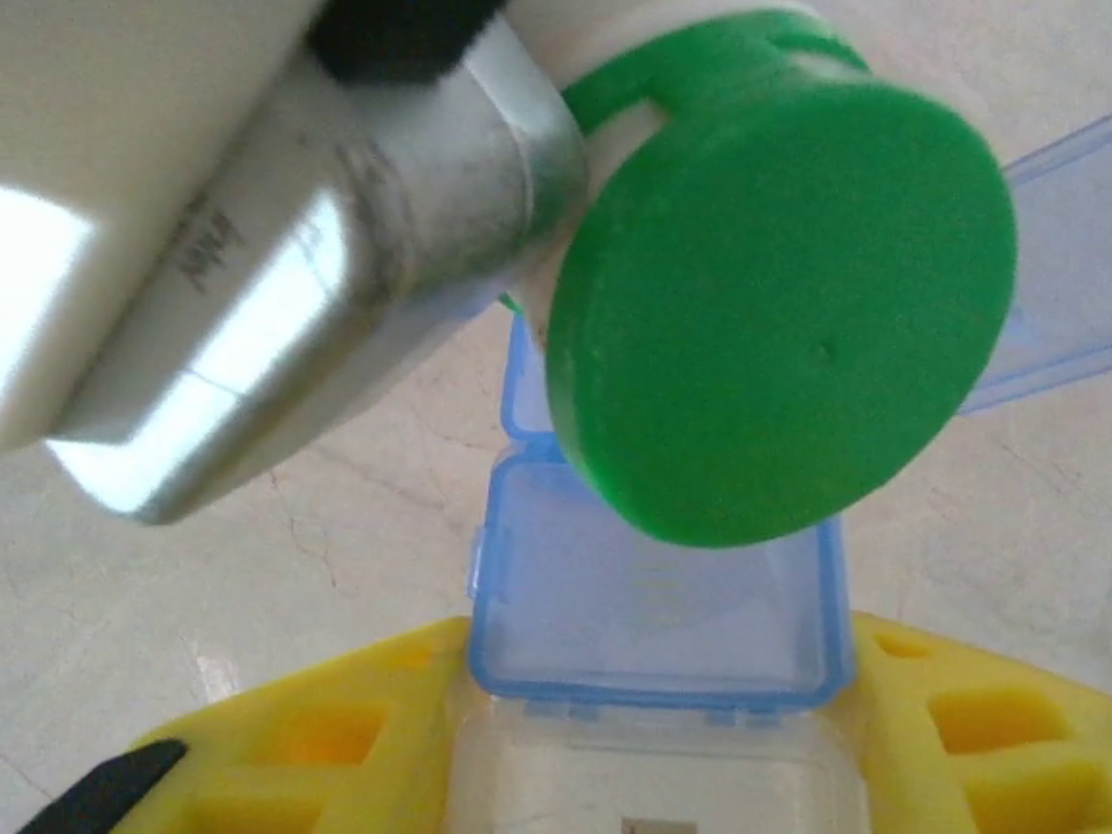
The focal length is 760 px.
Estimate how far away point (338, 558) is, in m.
0.281
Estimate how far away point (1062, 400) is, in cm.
28.3
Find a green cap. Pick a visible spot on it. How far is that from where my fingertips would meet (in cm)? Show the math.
Where the fingertips would meet: pixel (620, 659), depth ≈ 9.3 cm
Green cap: pixel (782, 298), depth ≈ 5.5 cm
Forward = object depth - fingertip depth = 5.5 - 9.3 = -3.8 cm
Right of the fingertips ≈ 1.1 cm
Down from the fingertips ≈ -4.0 cm
Straight-line distance = √(forward² + right² + down²) = √((-3.8)² + 1.1² + (-4.0)²) = 5.6 cm
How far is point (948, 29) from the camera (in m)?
0.373
